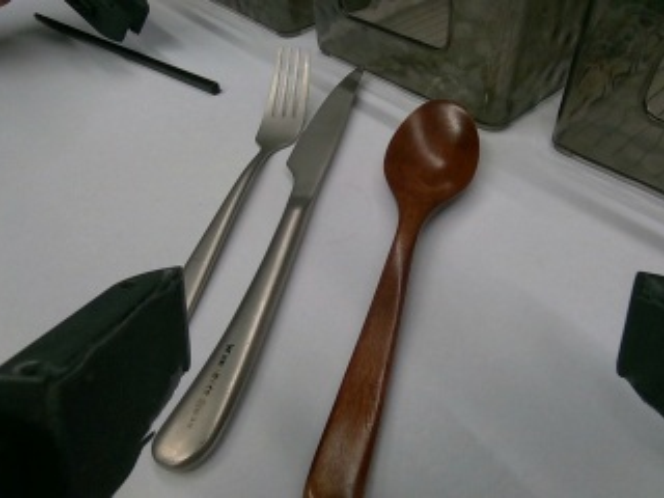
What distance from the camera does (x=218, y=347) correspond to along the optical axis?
15.6 cm

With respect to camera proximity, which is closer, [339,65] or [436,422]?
[436,422]

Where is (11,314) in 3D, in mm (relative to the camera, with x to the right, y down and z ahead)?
(-125, 26, 182)

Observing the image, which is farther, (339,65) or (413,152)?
(339,65)

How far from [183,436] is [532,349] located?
0.370 ft

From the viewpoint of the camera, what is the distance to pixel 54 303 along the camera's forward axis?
182 millimetres

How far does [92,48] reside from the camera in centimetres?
35.0

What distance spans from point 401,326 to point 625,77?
0.132 m

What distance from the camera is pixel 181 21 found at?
14.46 inches

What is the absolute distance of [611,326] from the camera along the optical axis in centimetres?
14.6

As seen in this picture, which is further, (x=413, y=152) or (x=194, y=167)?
(x=194, y=167)

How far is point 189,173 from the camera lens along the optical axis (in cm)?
22.9

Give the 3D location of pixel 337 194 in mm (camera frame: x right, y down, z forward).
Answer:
(3, -25, 205)

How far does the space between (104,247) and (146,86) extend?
146 mm

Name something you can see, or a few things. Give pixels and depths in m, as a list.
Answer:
- wooden spoon (405,227): 0.177 m

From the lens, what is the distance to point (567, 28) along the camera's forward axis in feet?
0.689

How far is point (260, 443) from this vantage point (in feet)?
0.443

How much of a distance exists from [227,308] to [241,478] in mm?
61
